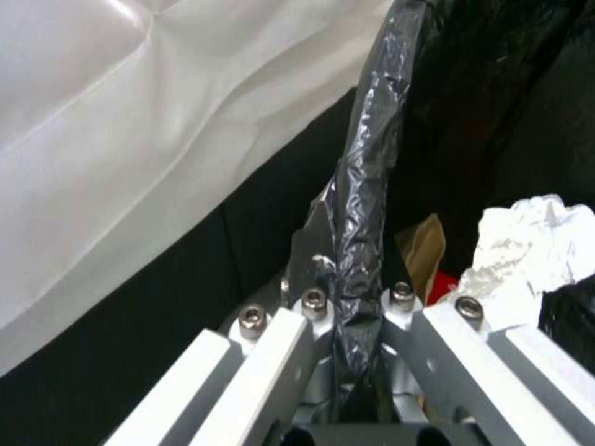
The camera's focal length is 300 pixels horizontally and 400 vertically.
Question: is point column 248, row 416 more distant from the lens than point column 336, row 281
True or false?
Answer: false

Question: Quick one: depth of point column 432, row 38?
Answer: 11.1 cm

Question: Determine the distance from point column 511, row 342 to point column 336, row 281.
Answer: 4.7 cm

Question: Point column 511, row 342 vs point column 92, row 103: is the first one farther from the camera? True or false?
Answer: false

